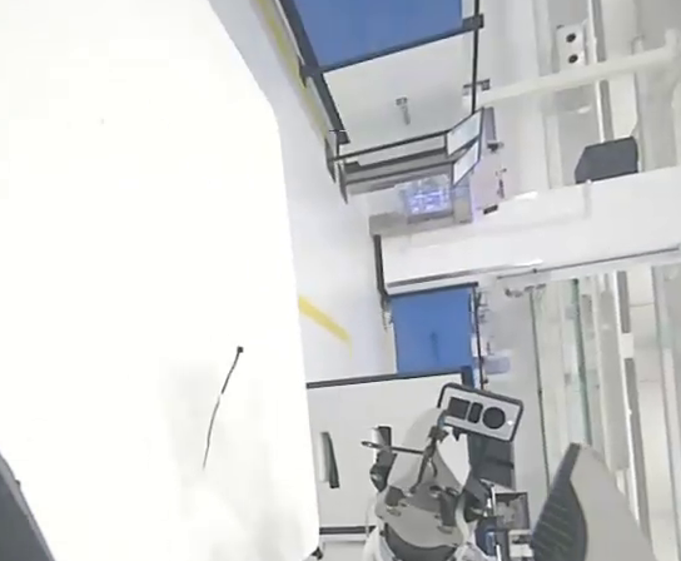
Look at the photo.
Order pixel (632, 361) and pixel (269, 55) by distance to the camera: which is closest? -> Pixel (269, 55).
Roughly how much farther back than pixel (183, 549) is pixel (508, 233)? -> 375 centimetres.
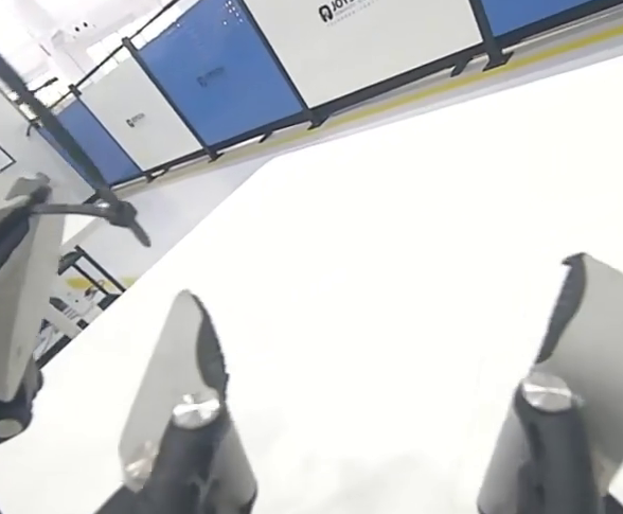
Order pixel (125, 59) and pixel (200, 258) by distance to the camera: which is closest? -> Pixel (200, 258).
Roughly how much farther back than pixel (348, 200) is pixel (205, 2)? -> 248 centimetres.
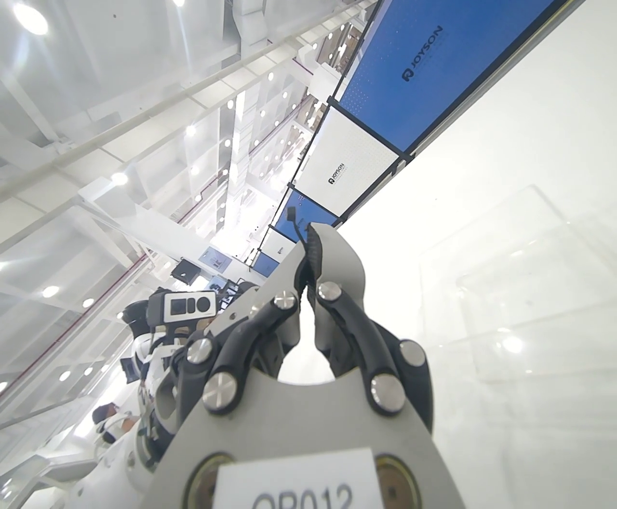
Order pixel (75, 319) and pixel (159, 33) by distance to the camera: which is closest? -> Pixel (159, 33).
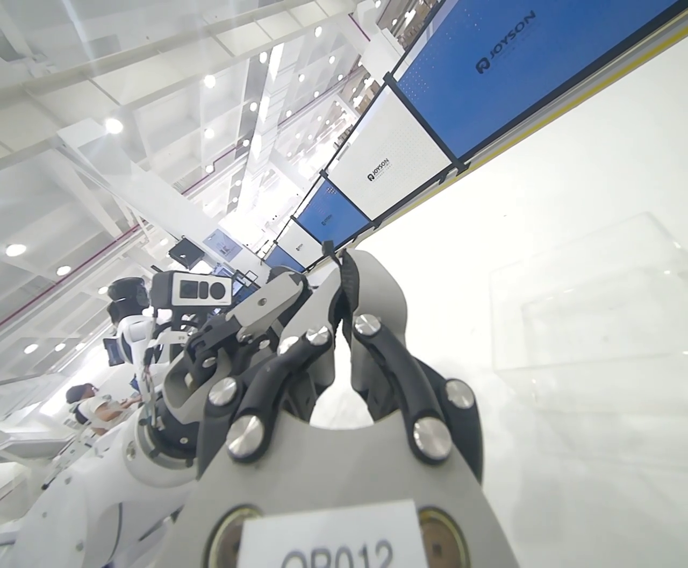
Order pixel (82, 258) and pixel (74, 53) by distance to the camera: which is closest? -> Pixel (74, 53).
